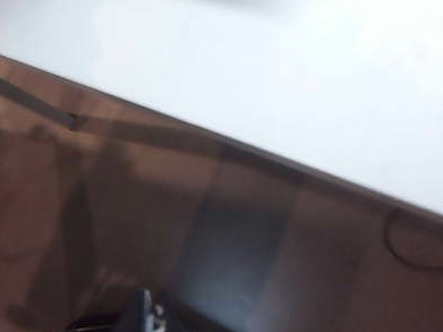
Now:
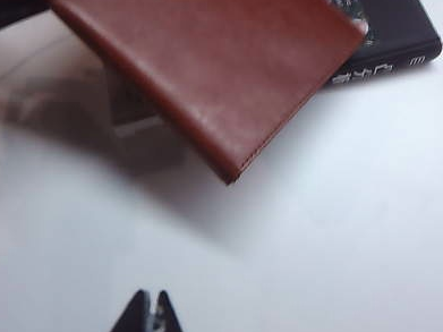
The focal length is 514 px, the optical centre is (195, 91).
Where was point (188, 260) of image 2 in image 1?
out of view
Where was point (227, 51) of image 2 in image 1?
out of view
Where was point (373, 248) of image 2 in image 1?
out of view
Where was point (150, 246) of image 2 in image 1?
out of view
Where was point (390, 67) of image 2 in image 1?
out of view
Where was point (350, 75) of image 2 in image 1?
out of view
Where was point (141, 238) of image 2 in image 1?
out of view
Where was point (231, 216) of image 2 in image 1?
out of view
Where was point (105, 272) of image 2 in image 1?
out of view
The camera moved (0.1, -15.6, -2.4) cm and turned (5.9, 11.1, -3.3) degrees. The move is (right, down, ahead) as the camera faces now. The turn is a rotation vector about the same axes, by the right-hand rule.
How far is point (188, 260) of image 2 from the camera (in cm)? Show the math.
Same point in image 1: out of view, so can't triangulate
Depth ≈ 35.1 cm
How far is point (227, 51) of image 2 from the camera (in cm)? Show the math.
Same point in image 1: out of view, so can't triangulate
Depth ≈ 32.1 cm
